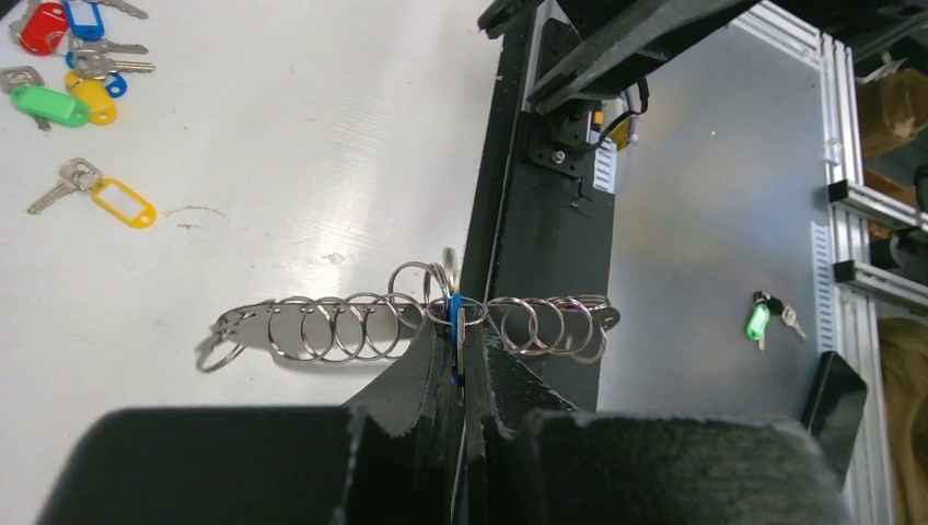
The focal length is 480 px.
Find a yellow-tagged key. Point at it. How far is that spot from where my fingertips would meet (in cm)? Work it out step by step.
Where the fingertips would meet: at (464, 325), depth ≈ 14.9 cm
Yellow-tagged key: at (117, 199), depth ≈ 36.2 cm
Ahead = object depth - fingertip depth = 36.2 - 14.9 = 21.3 cm
Right of the fingertips ≈ -27.0 cm
Down from the fingertips ≈ -7.0 cm
Distance = √(ahead² + right² + down²) = √(21.3² + (-27.0)² + (-7.0)²) = 35.1 cm
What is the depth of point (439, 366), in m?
0.10
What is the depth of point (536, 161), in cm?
51.3
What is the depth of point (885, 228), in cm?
74.8
